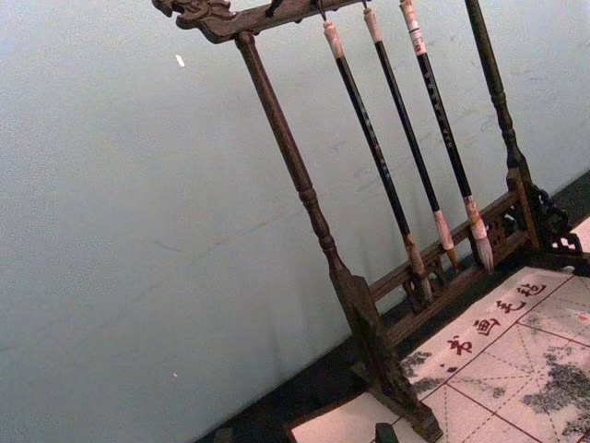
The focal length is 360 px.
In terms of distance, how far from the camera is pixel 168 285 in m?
0.34

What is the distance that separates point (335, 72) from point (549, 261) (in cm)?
26.7

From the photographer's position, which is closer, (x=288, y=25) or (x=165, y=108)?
(x=165, y=108)

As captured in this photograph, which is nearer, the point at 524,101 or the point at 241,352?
the point at 241,352

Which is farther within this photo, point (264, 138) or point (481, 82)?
point (481, 82)

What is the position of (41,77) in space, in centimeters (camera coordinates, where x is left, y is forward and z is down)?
(20.0, 28.3, -10.9)

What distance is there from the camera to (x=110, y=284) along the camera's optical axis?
0.32 metres

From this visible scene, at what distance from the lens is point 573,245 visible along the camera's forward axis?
31.7 cm

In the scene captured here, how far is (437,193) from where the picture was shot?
0.44 meters

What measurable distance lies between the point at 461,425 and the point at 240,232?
0.767 feet

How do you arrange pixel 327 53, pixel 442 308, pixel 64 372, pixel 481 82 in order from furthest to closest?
pixel 481 82 → pixel 327 53 → pixel 64 372 → pixel 442 308

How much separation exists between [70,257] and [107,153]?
0.09 m

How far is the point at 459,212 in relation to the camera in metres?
0.46

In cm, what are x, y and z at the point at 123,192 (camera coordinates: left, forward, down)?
(15.0, 31.3, -2.0)

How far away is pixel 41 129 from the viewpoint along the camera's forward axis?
0.29 m

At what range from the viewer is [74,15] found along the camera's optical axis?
28.6 centimetres

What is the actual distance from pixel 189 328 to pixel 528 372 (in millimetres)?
277

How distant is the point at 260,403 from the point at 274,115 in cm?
26.6

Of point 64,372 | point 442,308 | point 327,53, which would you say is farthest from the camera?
point 327,53

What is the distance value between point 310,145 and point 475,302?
8.25 inches

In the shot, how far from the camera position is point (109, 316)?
0.32 meters

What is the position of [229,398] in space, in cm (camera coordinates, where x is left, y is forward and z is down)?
(6.9, 36.8, 18.6)

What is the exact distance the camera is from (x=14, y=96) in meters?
0.28
